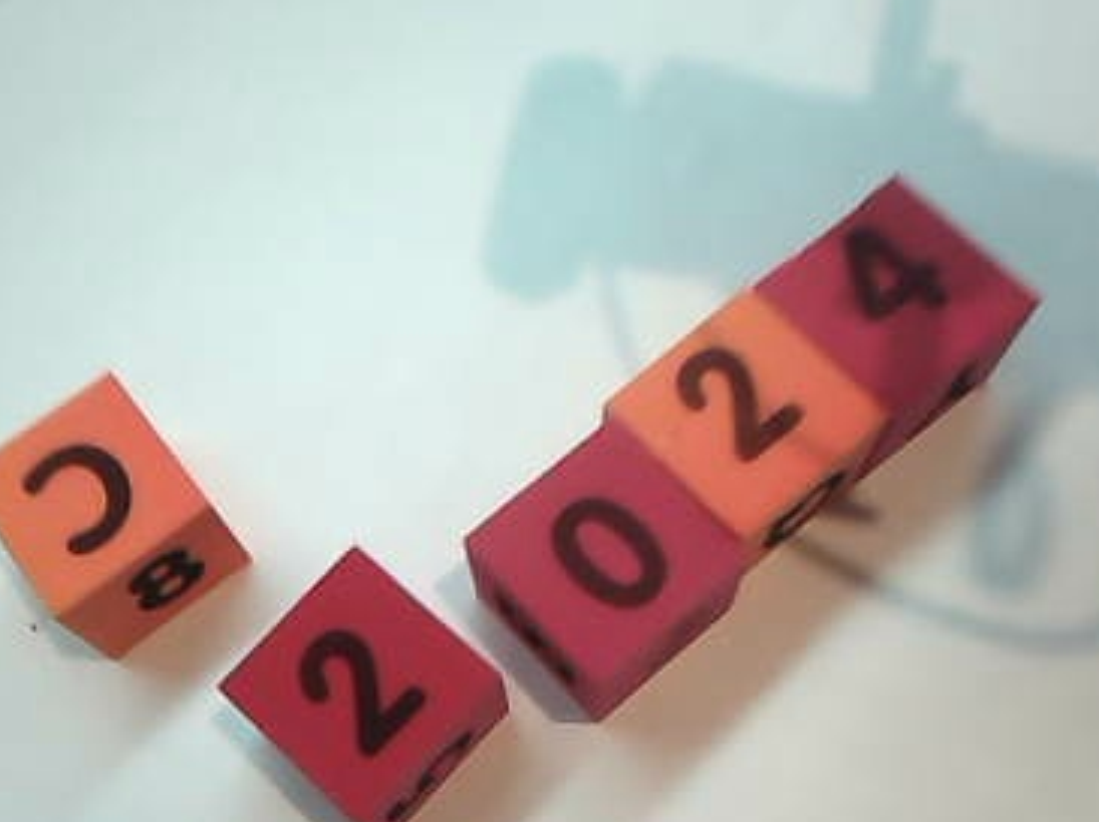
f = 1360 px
> Edge to edge, how wide is the orange cube at (88,501)? Report lengths in cm. Number only.
4.8
